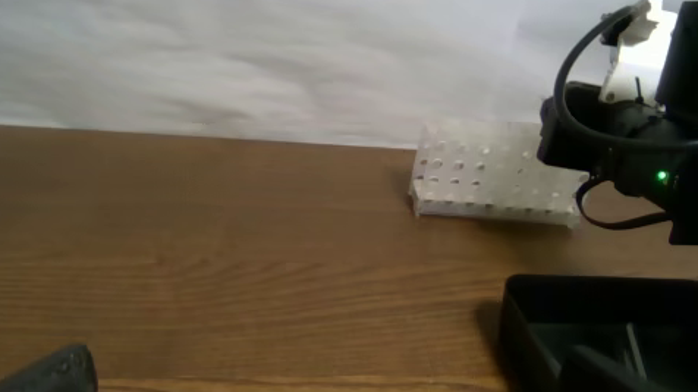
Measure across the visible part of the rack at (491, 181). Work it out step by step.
Actual size ≈ 10.4 cm
Edges: (493, 218), (501, 121)
Size in the image = √((501 − 493)² + (218 − 121)²) = 97 px
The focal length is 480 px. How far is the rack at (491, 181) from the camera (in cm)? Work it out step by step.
Distance = focal length × actual size ÷ size in the image = 480 × 10.4 ÷ 97 = 51.5 cm
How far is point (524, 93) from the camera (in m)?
0.621
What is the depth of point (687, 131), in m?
0.288
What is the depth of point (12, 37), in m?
0.553
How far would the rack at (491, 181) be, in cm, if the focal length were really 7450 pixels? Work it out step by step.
Distance = focal length × actual size ÷ size in the image = 7450 × 10.4 ÷ 97 = 798.8 cm
